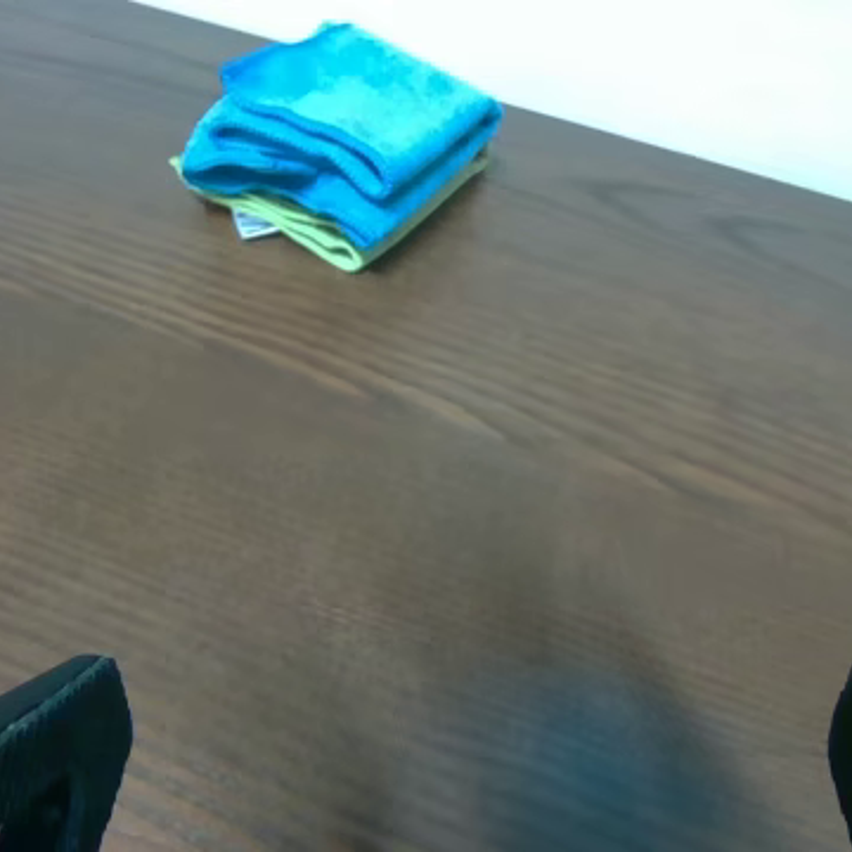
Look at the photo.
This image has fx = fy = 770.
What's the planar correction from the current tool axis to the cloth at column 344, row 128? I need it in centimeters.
6.0 centimeters left, then 4.0 centimeters up.

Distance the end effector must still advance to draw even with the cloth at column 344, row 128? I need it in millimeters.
305 millimeters.

